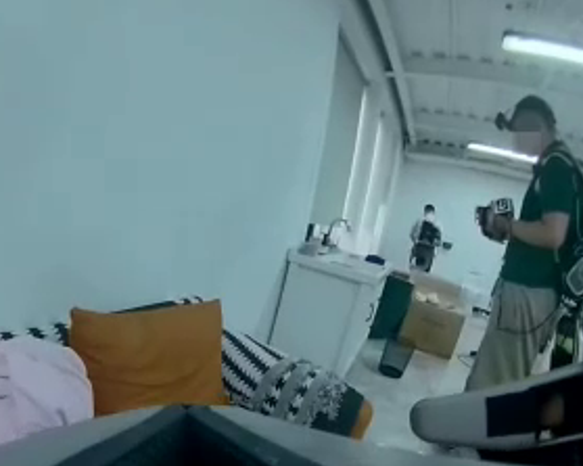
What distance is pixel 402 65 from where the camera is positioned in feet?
10.873

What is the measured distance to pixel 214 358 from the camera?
0.878 metres

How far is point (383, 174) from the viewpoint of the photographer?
450.0 centimetres

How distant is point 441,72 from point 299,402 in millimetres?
3604

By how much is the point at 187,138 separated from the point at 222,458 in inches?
37.37

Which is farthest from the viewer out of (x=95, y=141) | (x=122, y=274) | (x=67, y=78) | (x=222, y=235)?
(x=222, y=235)

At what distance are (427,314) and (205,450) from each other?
10.915 feet

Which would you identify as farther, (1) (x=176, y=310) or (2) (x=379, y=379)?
(2) (x=379, y=379)

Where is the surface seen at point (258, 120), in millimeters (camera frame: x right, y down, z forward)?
(-118, -457, 1261)

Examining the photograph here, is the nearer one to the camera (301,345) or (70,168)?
(70,168)

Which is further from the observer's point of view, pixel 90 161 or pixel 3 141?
pixel 90 161

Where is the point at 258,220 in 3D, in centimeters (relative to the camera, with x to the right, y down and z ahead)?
(-14.4, -5.7, 141.2)

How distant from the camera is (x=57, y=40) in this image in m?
0.483

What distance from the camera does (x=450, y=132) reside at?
190.60 inches

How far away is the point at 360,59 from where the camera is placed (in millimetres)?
2977

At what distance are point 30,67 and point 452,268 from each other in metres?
5.582

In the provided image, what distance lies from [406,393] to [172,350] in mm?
1948

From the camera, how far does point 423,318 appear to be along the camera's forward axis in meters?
3.060

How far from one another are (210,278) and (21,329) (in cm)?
71.4

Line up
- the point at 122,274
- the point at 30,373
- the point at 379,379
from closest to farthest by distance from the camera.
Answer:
the point at 30,373
the point at 122,274
the point at 379,379

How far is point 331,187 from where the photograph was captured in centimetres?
294.6

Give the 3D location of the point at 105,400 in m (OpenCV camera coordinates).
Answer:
(-0.369, 0.359, 0.526)

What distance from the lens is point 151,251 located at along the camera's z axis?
0.856 m
